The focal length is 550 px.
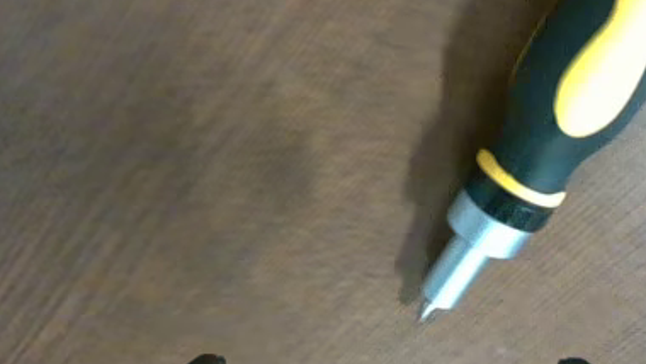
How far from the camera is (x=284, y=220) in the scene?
0.18m

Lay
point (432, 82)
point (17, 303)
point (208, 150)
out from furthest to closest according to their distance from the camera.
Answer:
point (17, 303) > point (208, 150) > point (432, 82)

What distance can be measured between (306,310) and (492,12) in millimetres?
110

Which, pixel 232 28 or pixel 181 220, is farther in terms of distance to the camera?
pixel 181 220

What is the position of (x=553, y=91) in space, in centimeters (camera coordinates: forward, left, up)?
(12.5, -5.5, 2.2)

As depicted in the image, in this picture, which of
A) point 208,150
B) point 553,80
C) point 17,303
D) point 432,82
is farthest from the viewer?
point 17,303

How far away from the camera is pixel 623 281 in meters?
0.16

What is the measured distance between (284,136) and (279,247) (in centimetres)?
3.7

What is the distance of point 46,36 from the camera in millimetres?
175

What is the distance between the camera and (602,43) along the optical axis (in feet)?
0.39

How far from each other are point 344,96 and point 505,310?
8.4cm

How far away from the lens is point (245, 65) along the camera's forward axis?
0.16 metres

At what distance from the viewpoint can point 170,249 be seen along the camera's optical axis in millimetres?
189

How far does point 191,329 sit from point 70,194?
0.06 meters

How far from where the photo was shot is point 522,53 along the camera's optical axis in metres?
0.14

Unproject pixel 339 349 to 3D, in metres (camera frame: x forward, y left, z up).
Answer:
(0.187, -0.006, -0.057)

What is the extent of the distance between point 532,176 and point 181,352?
13.8 centimetres

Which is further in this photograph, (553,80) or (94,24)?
(94,24)

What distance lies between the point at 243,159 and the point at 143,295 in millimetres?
64

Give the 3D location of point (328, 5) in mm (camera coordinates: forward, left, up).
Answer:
(153, -2, 48)

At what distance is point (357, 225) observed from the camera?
6.75 inches

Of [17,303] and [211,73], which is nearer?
[211,73]

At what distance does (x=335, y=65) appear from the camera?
158mm
